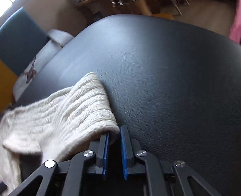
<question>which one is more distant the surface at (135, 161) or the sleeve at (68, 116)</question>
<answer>sleeve at (68, 116)</answer>
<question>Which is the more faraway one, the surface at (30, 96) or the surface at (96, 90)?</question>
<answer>surface at (30, 96)</answer>
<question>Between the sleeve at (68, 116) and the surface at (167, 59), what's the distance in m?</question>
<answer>0.153</answer>
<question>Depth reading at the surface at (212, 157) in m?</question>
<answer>0.082</answer>
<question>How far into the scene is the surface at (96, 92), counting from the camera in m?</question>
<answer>0.154</answer>
